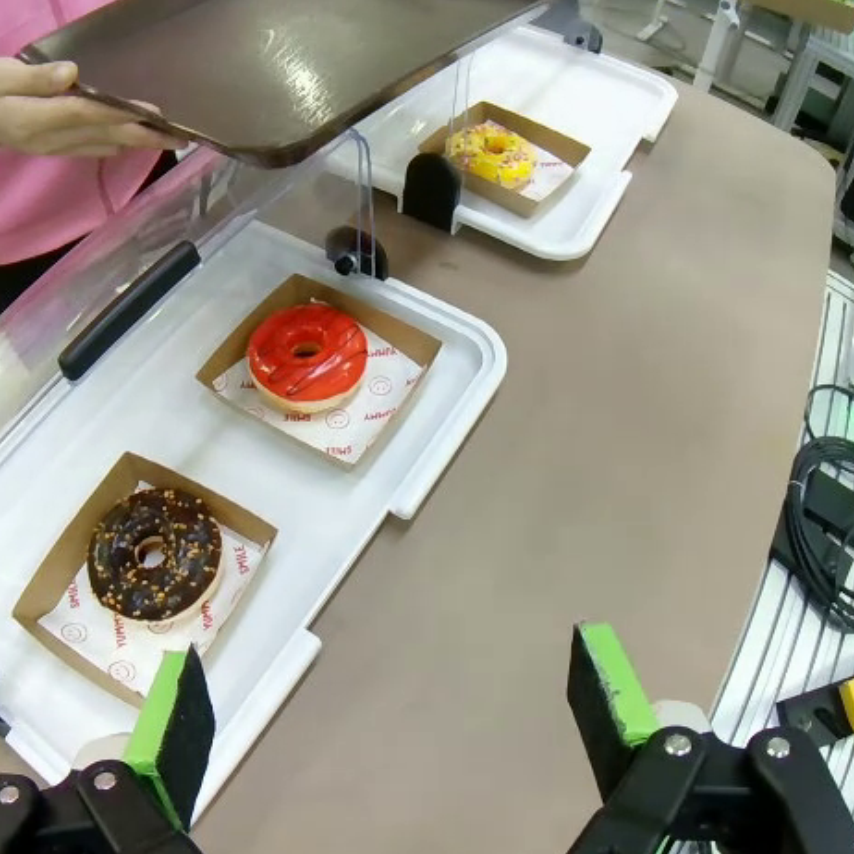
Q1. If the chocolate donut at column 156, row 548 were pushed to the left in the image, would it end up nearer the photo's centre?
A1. No

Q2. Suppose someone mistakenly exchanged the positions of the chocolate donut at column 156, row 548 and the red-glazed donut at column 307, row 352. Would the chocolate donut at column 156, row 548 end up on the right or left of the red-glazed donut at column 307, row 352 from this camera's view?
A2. Right

